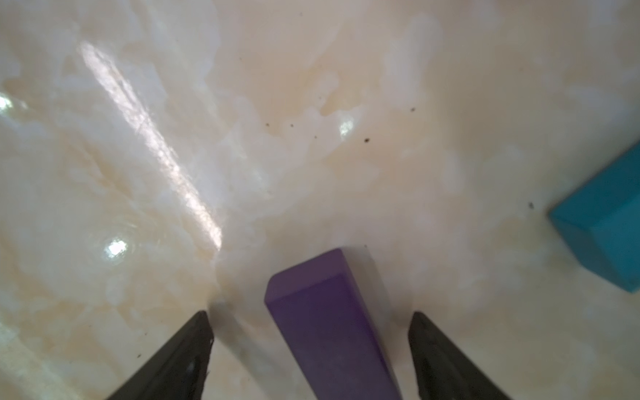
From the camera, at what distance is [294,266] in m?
0.094

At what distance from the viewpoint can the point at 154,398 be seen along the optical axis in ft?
0.212

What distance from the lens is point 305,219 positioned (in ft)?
0.297

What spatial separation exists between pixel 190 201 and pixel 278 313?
49 mm

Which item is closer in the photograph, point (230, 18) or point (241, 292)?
point (230, 18)

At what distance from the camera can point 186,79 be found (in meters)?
0.077

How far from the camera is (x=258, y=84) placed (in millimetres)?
78

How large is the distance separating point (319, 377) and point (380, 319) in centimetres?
3.1

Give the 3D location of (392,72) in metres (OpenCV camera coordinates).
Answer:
(0.023, -0.039, 0.079)

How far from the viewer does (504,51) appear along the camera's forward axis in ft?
0.257

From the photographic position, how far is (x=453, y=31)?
0.250 ft

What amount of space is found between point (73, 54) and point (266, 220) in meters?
0.078

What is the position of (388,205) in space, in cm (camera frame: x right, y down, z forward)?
(2.5, 0.2, 9.0)

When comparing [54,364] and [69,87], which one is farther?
[54,364]

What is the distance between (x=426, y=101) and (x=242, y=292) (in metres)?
0.095

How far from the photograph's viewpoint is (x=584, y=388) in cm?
11.7

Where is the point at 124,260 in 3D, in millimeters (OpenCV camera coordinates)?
(-75, 22, 92)

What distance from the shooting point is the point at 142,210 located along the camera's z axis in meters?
0.087

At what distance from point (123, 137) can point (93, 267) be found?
50mm

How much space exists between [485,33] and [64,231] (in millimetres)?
160
